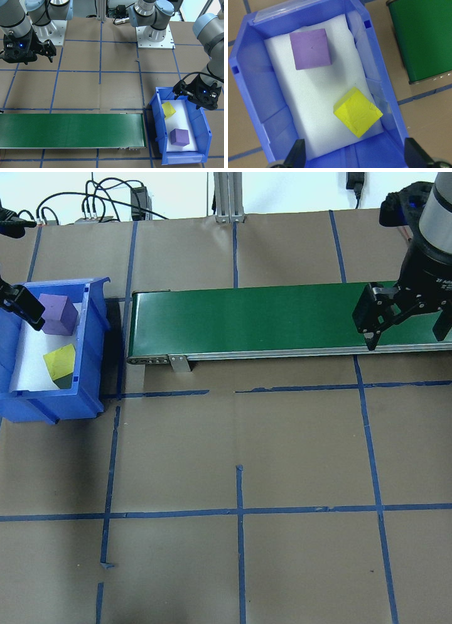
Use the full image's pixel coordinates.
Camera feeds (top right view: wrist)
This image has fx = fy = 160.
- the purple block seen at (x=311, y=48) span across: 57 millimeters.
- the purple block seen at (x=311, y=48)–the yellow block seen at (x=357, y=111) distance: 129 millimeters.
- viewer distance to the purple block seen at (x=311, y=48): 263 millimeters.
